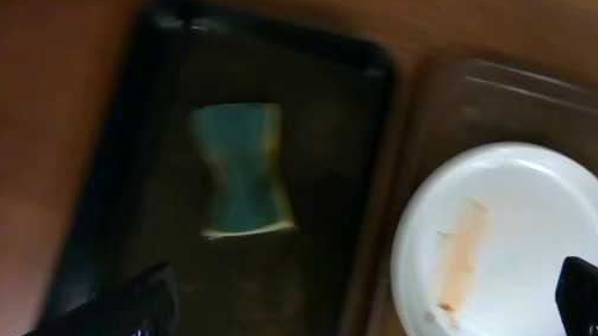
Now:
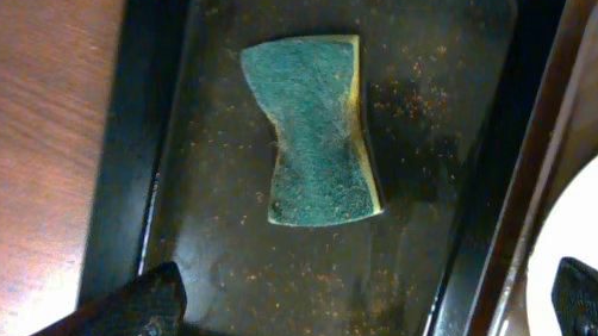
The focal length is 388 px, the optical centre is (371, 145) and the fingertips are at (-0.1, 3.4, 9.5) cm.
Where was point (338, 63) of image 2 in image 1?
[262, 122]
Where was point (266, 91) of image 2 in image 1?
[208, 139]
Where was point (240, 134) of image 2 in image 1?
[186, 172]
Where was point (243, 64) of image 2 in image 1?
[193, 121]
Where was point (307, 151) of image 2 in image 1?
[237, 180]
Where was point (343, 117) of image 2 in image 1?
[263, 158]
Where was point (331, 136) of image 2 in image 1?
[255, 170]
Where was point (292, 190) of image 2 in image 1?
[225, 206]
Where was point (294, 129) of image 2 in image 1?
[228, 165]
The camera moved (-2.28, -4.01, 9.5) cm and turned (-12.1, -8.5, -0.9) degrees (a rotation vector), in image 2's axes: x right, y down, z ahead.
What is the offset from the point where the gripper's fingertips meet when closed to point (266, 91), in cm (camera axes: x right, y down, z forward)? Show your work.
Same point in image 1: (208, 139)
Lens distortion: small
Corrected for the turn = (208, 139) rotated by (12.1, 8.5, 0.9) degrees = (270, 56)
Shift in y = 56 - 91 = -35 px
Pixels from centre = 56 - 145 = -89 px
Depth = (focal length * move down - pixels from centre * move ahead) / shift = (388 * (-4.01) - (-89) * 9.5) / (-35) = (-1555.88 - (-845.5)) / (-35) = -710.38 / (-35) = 20.3 cm
Right of the camera = (x - centre x) * depth / focal length = (266 - 371) * 20.3 / 388 = -5.5 cm
Down from the camera = (y - centre y) * depth / focal length = (91 - 145) * 20.3 / 388 = -2.8 cm
From the fingertips = (right, down, depth) - fingertips = (-5.5, -2.8, 20.3) - (-0.1, 3.4, 9.5) = (-5.4, -6.2, 10.8) cm
Between the fingers? no
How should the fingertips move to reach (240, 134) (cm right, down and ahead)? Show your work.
Same point in image 1: (186, 172)
Lens distortion: small
Corrected for the turn = (186, 172) rotated by (12.1, 8.5, 0.9) degrees = (252, 88)
Shift in y = 88 - 134 = -46 px
Pixels from centre = 88 - 145 = -57 px
Depth = (focal length * move down - pixels from centre * move ahead) / shift = (388 * (-4.01) - (-57) * 9.5) / (-46) = (-1555.88 - (-541.5)) / (-46) = -1014.38 / (-46) = 22.1 cm
Right of the camera = (x - centre x) * depth / focal length = (240 - 371) * 22.1 / 388 = -7.5 cm
Down from the camera = (y - centre y) * depth / focal length = (134 - 145) * 22.1 / 388 = -0.6 cm
From the fingertips = (right, down, depth) - fingertips = (-7.5, -0.6, 22.1) - (-0.1, 3.4, 9.5) = (-7.4, -4.0, 12.6) cm
Between the fingers? no
